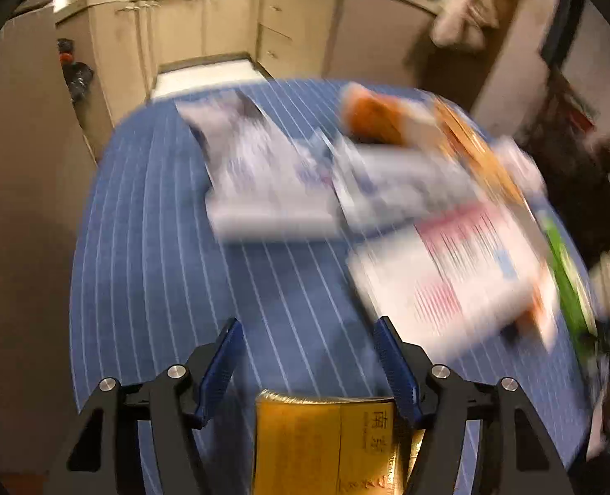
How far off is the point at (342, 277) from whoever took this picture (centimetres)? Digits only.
14.9
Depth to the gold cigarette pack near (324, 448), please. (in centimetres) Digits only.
7.8
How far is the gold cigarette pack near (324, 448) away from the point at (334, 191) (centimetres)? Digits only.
14.6
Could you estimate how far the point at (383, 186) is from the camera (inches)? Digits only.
6.3
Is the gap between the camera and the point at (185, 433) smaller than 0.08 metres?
yep
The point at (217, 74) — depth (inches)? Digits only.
60.6
